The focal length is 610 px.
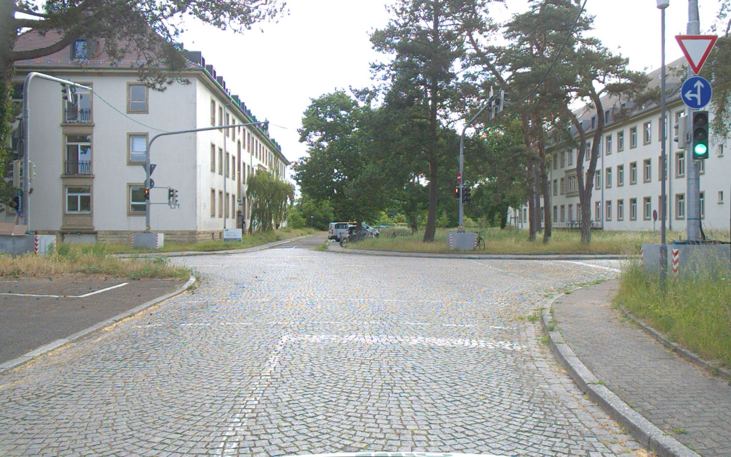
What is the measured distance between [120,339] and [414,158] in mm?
29323

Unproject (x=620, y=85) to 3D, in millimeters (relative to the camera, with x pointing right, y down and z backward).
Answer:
(12300, -6592, -30449)

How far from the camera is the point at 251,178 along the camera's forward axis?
62864mm

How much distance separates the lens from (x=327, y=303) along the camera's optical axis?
1178cm

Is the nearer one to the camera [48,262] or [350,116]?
[48,262]

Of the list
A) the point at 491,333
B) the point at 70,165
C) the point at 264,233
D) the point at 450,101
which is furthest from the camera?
the point at 264,233

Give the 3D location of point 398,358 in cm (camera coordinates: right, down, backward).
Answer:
(31, 144, -694)

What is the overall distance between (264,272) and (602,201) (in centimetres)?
5890

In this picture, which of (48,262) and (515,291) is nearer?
(515,291)

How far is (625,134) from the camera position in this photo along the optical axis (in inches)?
2542

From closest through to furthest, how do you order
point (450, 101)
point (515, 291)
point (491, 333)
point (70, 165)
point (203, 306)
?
point (491, 333), point (203, 306), point (515, 291), point (450, 101), point (70, 165)

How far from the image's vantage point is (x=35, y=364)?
721 centimetres

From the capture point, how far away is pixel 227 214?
5596cm

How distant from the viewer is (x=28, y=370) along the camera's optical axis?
6.92 metres

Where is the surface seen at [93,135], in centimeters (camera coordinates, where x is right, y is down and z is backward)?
(-1986, -606, -4392)

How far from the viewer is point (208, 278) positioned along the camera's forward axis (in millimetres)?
17799

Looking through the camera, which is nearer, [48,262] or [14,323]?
[14,323]

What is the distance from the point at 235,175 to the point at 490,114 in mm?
32394

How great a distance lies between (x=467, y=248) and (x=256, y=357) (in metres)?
27.1

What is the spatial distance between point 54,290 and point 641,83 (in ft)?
93.0

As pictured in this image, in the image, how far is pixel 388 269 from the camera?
815 inches

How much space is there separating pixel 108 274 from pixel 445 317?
33.7 feet

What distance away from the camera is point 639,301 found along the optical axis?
998 centimetres
